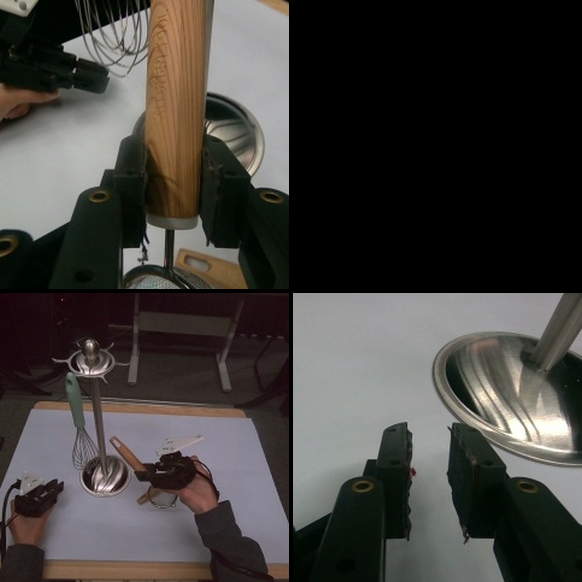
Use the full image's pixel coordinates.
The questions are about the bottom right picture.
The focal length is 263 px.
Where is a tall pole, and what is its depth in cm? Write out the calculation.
Position in the image: (565, 323)
Endpoints: (550, 317), (577, 334)
Apparent size = √((577 − 550)² + (334 − 317)²) = 32 px
Physical size ≈ 1.9 cm
Distance from the camera = focal length × physical size / apparent size = 263 × 1.9 / 32 = 15.6 cm
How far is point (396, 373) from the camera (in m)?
0.190
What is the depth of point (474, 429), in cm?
9.6
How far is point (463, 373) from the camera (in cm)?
18.9
